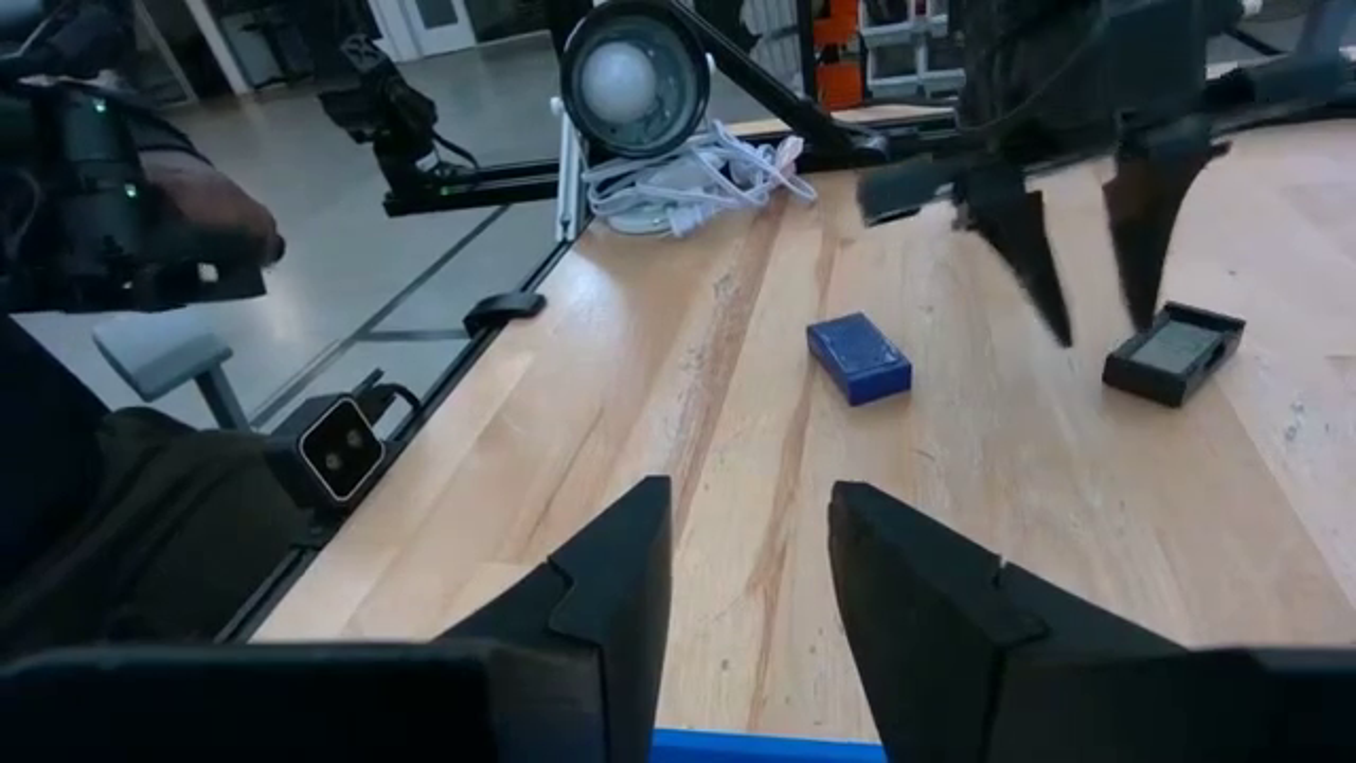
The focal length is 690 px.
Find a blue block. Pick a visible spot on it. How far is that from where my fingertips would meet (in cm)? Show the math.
Where the fingertips would meet: pixel (746, 500), depth ≈ 10.9 cm
Blue block: pixel (863, 361), depth ≈ 35.6 cm
Ahead = object depth - fingertip depth = 35.6 - 10.9 = 24.7 cm
Right of the fingertips ≈ 8.5 cm
Down from the fingertips ≈ -3.0 cm
Straight-line distance = √(ahead² + right² + down²) = √(24.7² + 8.5² + (-3.0)²) = 26.3 cm
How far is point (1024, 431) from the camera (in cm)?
31.5
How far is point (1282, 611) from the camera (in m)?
0.224
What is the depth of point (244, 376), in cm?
247.1
